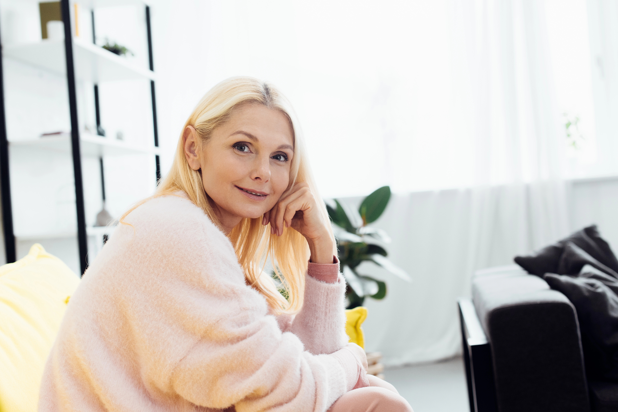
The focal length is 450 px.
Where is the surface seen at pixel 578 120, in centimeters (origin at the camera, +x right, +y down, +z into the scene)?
(166, -53, 276)

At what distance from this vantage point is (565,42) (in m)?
2.76

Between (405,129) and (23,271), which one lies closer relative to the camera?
(23,271)

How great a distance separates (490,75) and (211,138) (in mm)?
2298

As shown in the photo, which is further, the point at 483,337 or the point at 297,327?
the point at 483,337

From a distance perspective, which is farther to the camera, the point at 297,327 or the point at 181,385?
the point at 297,327

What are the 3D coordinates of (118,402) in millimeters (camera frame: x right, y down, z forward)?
(-294, 303, 692)

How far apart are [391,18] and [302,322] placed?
7.65ft

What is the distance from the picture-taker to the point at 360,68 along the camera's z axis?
9.41 feet

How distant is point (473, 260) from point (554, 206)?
554 millimetres

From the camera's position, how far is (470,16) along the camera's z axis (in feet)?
8.89

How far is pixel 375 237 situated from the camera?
7.63 ft

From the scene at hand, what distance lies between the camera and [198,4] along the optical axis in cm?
291

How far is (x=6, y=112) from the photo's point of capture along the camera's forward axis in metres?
1.89

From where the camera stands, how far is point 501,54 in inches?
106

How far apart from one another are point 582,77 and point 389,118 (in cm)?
119

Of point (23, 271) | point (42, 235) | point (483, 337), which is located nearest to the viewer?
point (23, 271)

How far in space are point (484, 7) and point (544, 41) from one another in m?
0.40

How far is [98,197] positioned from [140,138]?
0.60 m

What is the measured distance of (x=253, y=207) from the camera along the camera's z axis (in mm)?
936

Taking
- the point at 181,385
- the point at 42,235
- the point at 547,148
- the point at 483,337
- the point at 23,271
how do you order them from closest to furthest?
the point at 181,385 → the point at 23,271 → the point at 483,337 → the point at 42,235 → the point at 547,148

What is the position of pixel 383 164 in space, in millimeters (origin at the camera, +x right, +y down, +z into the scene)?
(473, -260, 2844)

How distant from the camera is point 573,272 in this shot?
5.35 ft
